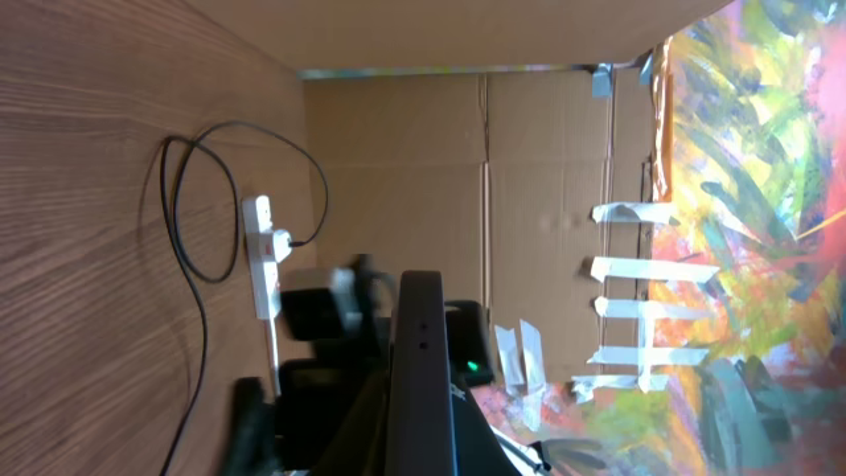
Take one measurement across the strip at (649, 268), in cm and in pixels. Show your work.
Real size: about 32.6 cm
Opposite edges: (591, 268), (718, 270)
Apparent size = sqrt((718 - 591)^2 + (270 - 268)^2) = 127 px
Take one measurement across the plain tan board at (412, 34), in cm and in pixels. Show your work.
Real size: about 73.4 cm
Opposite edges: (238, 34), (668, 34)
Apparent size = 668 - 238 = 430 px
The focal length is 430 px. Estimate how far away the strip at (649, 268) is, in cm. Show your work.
Depth = focal length * real size / apparent size = 430 * 32.6 / 127 = 110.4 cm
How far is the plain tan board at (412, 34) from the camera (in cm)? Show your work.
Depth = focal length * real size / apparent size = 430 * 73.4 / 430 = 73.4 cm
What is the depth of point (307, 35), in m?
0.70
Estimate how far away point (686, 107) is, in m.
1.01
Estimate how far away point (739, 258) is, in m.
1.08
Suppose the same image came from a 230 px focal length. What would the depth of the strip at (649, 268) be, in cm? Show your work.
Depth = focal length * real size / apparent size = 230 * 32.6 / 127 = 59.0 cm
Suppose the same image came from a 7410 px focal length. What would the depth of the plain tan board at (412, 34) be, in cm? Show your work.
Depth = focal length * real size / apparent size = 7410 * 73.4 / 430 = 1264.9 cm
